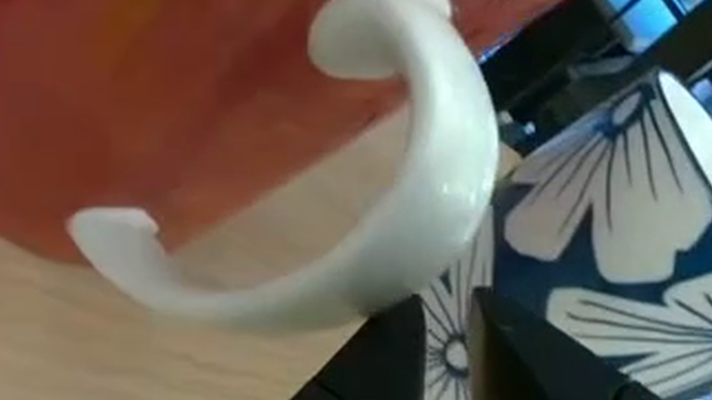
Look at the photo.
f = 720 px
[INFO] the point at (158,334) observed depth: 16.2 centimetres
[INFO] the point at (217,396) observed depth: 16.4 centimetres
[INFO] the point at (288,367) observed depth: 18.5 centimetres
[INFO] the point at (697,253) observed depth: 15.4 centimetres
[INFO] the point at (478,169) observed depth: 8.3 centimetres
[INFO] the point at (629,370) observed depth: 17.1 centimetres
